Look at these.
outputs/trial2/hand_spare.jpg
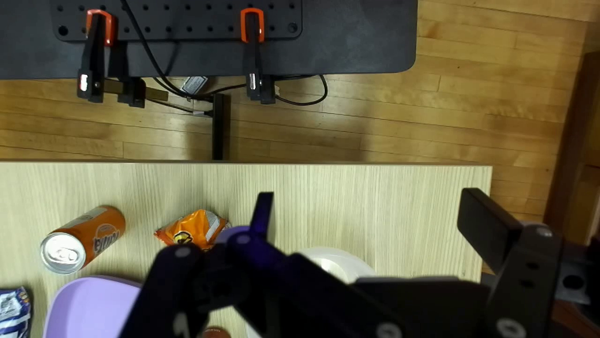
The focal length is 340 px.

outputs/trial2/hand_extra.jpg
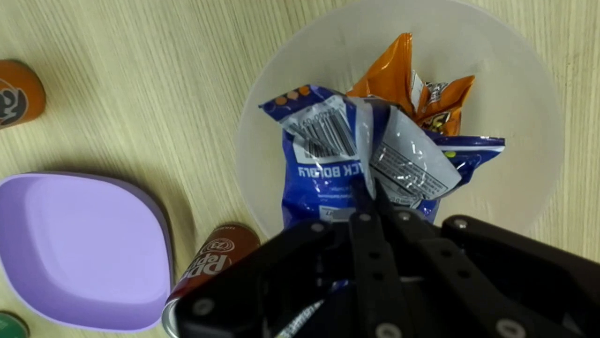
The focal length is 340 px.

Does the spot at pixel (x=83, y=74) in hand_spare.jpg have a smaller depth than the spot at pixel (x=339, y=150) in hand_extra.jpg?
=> no
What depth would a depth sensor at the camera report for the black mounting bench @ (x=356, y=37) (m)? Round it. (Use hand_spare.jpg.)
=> approx. 0.44 meters
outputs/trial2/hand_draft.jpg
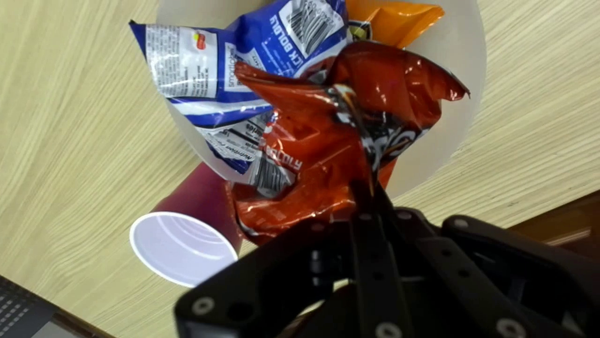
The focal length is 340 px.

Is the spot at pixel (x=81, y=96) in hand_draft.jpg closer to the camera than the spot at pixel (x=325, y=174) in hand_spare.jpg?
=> yes
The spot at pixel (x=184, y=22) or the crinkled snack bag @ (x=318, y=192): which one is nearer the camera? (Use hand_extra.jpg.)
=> the crinkled snack bag @ (x=318, y=192)
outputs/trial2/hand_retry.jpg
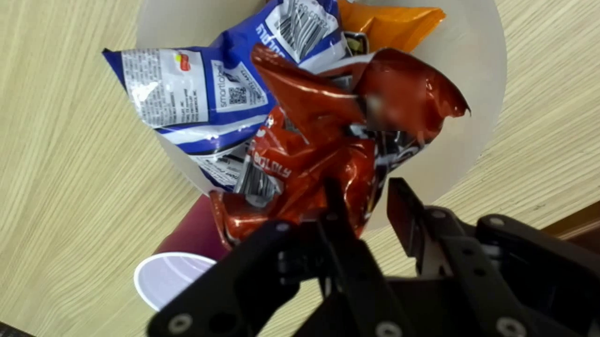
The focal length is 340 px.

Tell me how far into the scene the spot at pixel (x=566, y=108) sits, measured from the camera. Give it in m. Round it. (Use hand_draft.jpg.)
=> approx. 0.28 meters
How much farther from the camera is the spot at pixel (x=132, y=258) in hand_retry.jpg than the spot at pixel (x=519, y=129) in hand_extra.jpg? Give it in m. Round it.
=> 0.15 meters
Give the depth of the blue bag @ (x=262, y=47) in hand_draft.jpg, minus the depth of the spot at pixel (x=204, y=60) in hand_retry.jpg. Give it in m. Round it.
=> 0.03 meters
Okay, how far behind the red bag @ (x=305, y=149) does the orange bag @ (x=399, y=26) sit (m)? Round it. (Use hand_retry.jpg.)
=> approx. 0.03 meters
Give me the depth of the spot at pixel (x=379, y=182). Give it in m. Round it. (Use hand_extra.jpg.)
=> approx. 0.15 meters
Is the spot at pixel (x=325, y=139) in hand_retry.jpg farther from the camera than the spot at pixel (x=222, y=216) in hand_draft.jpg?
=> no
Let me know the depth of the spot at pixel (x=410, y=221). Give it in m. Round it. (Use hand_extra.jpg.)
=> approx. 0.12 meters
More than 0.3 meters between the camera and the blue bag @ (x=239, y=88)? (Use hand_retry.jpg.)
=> no
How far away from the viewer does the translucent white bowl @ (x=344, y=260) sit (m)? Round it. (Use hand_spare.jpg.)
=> approx. 0.48 meters
